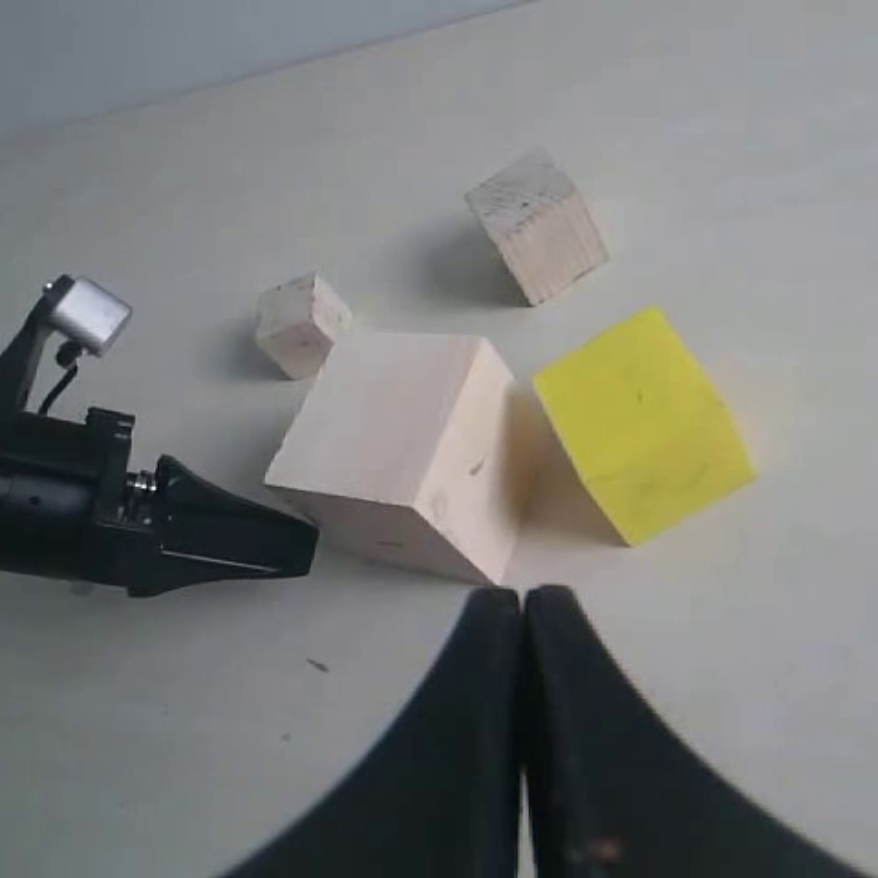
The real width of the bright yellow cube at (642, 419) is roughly 60 millimeters.
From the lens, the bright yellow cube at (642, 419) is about 342 millimeters away.
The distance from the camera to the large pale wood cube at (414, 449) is 354 millimeters.
